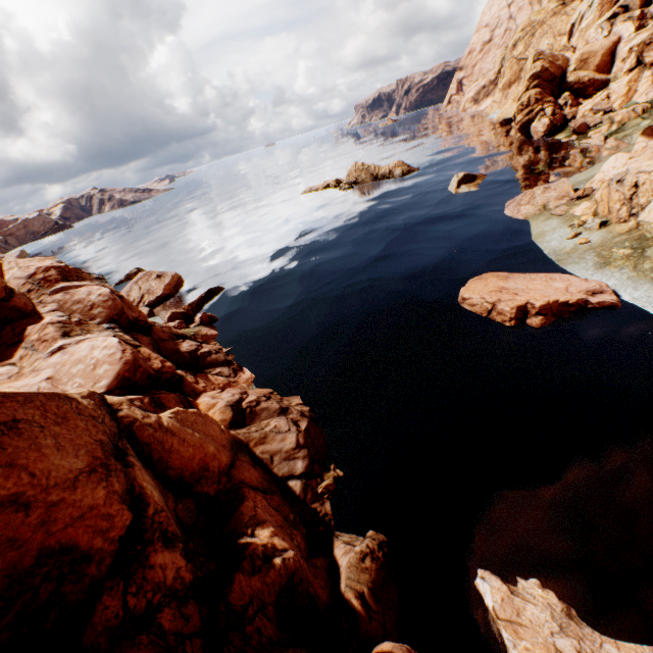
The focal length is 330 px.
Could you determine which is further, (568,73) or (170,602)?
(568,73)

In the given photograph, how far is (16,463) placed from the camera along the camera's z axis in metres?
3.71

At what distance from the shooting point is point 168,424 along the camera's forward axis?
653cm

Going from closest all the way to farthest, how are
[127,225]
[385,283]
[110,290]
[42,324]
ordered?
[42,324]
[110,290]
[385,283]
[127,225]

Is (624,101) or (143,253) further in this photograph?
(143,253)

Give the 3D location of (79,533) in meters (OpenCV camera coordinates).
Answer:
(-2.87, 2.40, 3.79)

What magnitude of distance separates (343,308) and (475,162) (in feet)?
99.9

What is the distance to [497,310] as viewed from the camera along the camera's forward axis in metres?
12.8

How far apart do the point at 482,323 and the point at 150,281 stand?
23103 mm

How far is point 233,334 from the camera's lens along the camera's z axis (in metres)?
17.8

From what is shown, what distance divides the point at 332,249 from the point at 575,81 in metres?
36.0

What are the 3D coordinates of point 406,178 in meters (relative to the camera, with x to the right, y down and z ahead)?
(9.64, -17.87, 39.31)

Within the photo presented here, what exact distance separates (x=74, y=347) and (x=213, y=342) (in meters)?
8.16

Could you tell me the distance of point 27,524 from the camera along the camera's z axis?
356cm

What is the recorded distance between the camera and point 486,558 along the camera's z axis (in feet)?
22.1

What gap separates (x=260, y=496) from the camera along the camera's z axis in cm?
736

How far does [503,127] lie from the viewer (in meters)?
51.6

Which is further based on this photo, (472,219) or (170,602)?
(472,219)

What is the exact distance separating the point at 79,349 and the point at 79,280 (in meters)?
5.52

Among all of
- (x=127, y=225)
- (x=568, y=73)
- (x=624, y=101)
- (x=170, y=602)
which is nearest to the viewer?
(x=170, y=602)

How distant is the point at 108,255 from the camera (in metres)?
49.6

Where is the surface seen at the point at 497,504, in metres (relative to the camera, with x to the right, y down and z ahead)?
(3.94, 4.10, 7.52)

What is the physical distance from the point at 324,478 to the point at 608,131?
4188 cm
